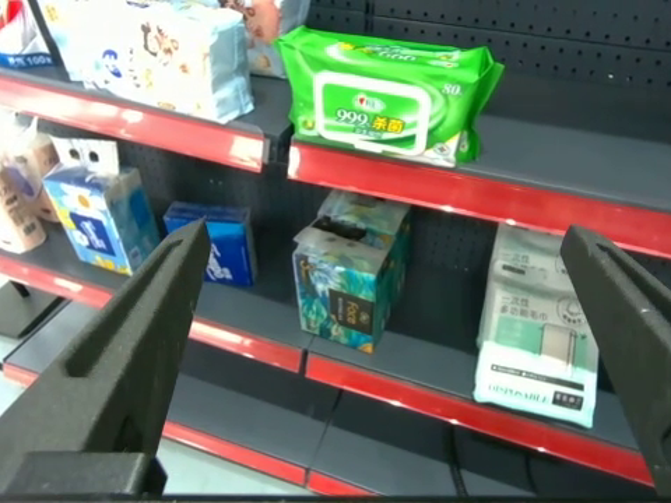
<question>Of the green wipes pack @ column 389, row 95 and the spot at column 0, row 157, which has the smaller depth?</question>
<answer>green wipes pack @ column 389, row 95</answer>
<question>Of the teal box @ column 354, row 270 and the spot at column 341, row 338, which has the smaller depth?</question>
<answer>teal box @ column 354, row 270</answer>
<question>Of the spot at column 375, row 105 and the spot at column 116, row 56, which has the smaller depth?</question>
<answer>spot at column 375, row 105</answer>
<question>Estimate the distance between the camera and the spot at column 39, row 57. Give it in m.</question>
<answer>0.613</answer>
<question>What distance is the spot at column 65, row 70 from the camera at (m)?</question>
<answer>0.611</answer>
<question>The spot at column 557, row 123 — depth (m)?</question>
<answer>0.541</answer>
